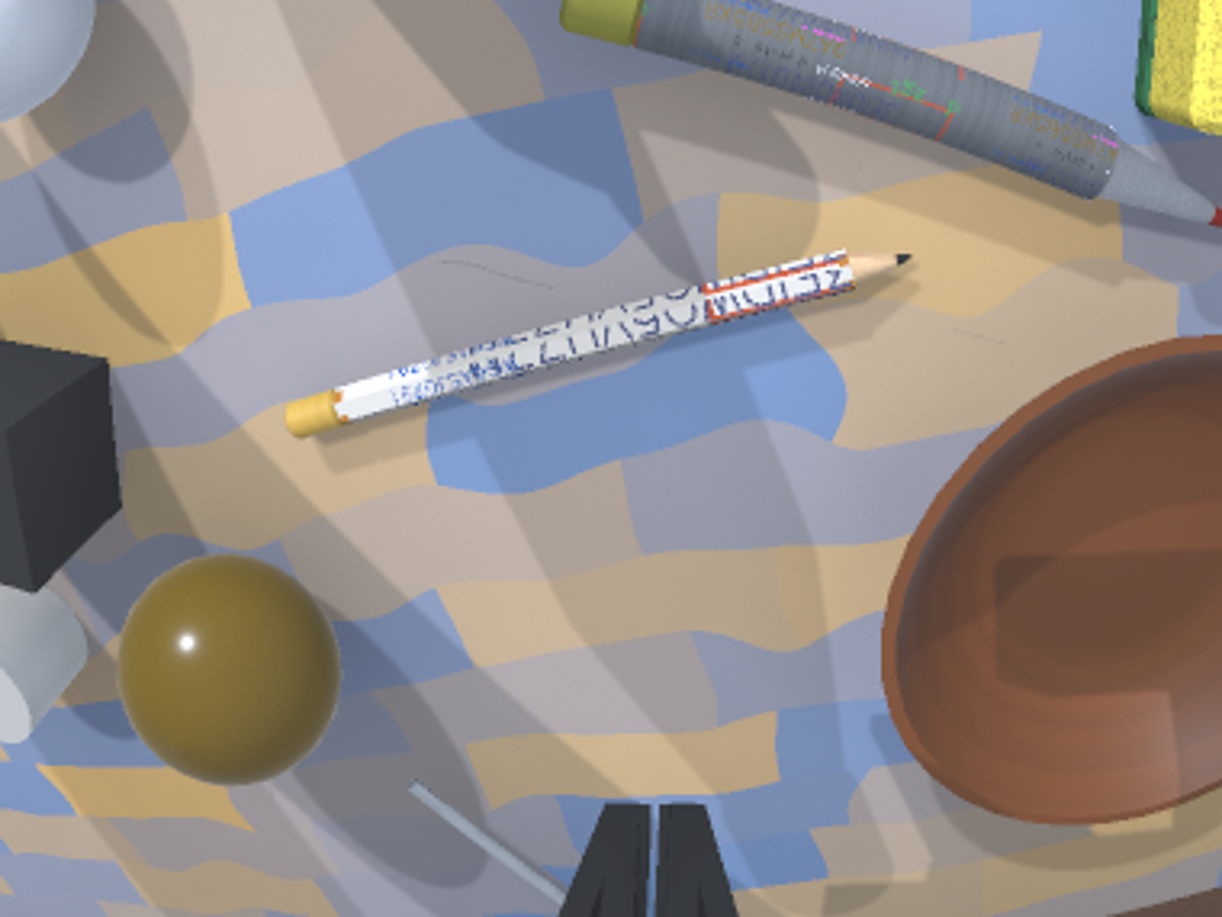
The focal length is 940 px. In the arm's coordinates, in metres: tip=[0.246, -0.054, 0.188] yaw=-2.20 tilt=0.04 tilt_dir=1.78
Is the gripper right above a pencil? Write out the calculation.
Pencil: at (590, 339)
Spot straight below the gripper: (684, 463)
Offset right in the picture ~ -0.017 m
Offset up in the picture ~ 0.028 m
Picture right, in the arm's axes = (cos(yaw), sin(yaw)) = (cos(-2.20), sin(-2.20)) = (-0.589, -0.808)
Picture up, in the arm's axes = (-sin(yaw), cos(yaw)) = (0.808, -0.589)
Move = offset right * picture right + offset up * picture up = -0.017 * (-0.589, -0.808) + 0.028 * (0.808, -0.589) = (0.033, -0.003) m
Target = tip + move = (0.246, -0.054) + (0.033, -0.003) = (0.279, -0.057) m
Distance to move = sqrt(0.033**2 + (-0.003)**2) = 0.033 m
Lined up (within 0.02 m)? 0.033 >= 0.02, so no
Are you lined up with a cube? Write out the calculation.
Cube: at (4, 458)
Spot straight below the gripper: (684, 463)
Offset right in the picture ~ -0.131 m
Offset up in the picture ~ 0.018 m
Picture right, in the arm's axes = (cos(yaw), sin(yaw)) = (cos(-2.20), sin(-2.20)) = (-0.589, -0.808)
Picture up, in the arm's axes = (-sin(yaw), cos(yaw)) = (0.808, -0.589)
Move = offset right * picture right + offset up * picture up = -0.131 * (-0.589, -0.808) + 0.018 * (0.808, -0.589) = (0.092, 0.095) m
Target = tip + move = (0.246, -0.054) + (0.092, 0.095) = (0.338, 0.041) m
Distance to move = sqrt(0.092**2 + 0.095**2) = 0.132 m
Lined up (within 0.02 m)? 0.132 >= 0.02, so no
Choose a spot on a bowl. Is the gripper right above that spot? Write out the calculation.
Bowl: at (1143, 580)
Spot straight below the gripper: (684, 463)
Offset right in the picture ~ 0.102 m
Offset up in the picture ~ -0.025 m
Picture right, in the arm's axes = (cos(yaw), sin(yaw)) = (cos(-2.20), sin(-2.20)) = (-0.589, -0.808)
Picture up, in the arm's axes = (-sin(yaw), cos(yaw)) = (0.808, -0.589)
Move = offset right * picture right + offset up * picture up = 0.102 * (-0.589, -0.808) + (-0.025) * (0.808, -0.589) = (-0.080, -0.068) m
Target = tip + move = (0.246, -0.054) + (-0.080, -0.068) = (0.166, -0.122) m
Distance to move = sqrt((-0.080)**2 + (-0.068)**2) = 0.105 m
Lined up (within 0.02 m)? 0.105 >= 0.02, so no
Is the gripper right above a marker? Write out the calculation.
Marker: at (869, 82)
Spot straight below the gripper: (684, 463)
Offset right in the picture ~ 0.030 m
Offset up in the picture ~ 0.076 m
Picture right, in the arm's axes = (cos(yaw), sin(yaw)) = (cos(-2.20), sin(-2.20)) = (-0.589, -0.808)
Picture up, in the arm's axes = (-sin(yaw), cos(yaw)) = (0.808, -0.589)
Move = offset right * picture right + offset up * picture up = 0.030 * (-0.589, -0.808) + 0.076 * (0.808, -0.589) = (0.044, -0.069) m
Target = tip + move = (0.246, -0.054) + (0.044, -0.069) = (0.290, -0.123) m
Distance to move = sqrt(0.044**2 + (-0.069)**2) = 0.082 m
Lined up (within 0.02 m)? 0.082 >= 0.02, so no
